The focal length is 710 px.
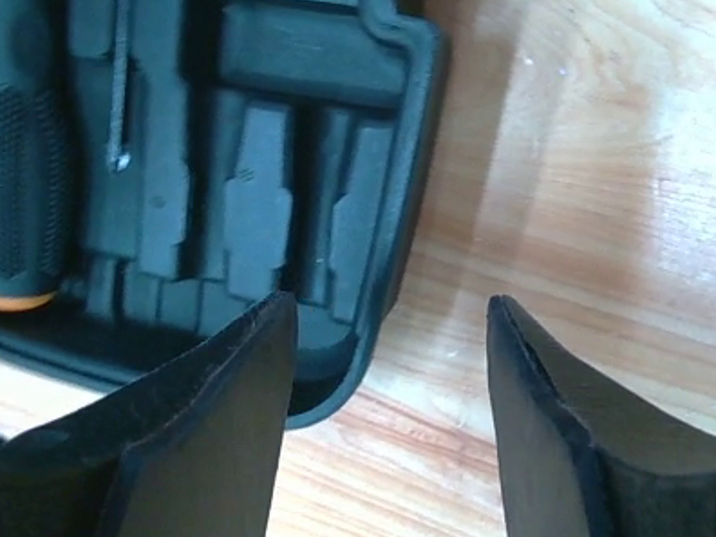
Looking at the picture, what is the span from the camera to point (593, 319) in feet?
0.601

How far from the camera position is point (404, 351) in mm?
204

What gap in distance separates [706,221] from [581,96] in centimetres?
4.4

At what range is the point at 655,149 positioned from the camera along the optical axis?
0.551 ft

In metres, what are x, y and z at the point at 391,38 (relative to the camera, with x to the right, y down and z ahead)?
(0.007, -0.051, 0.152)

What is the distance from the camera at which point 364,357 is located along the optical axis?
0.171 meters

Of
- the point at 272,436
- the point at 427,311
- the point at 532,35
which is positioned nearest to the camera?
the point at 272,436

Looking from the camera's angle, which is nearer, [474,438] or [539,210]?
[539,210]

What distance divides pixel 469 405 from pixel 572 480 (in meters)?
0.130

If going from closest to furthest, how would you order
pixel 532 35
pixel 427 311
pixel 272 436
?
pixel 272 436, pixel 532 35, pixel 427 311

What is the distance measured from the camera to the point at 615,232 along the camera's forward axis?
0.176 metres

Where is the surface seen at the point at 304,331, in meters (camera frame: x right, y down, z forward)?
(-0.014, 0.017, 0.200)

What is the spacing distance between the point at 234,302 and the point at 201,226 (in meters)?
0.027

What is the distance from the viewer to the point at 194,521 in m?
0.089

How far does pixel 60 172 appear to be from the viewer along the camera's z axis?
0.201 meters

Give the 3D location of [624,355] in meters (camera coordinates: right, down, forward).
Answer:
(0.071, 0.023, 0.182)

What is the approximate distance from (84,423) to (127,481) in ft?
0.065

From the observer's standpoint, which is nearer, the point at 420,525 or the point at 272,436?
the point at 272,436

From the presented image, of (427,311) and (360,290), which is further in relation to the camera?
(427,311)

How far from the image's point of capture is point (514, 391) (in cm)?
11.3

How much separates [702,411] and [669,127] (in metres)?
0.075

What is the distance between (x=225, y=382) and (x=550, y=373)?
0.046 meters

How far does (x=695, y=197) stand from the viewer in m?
0.167
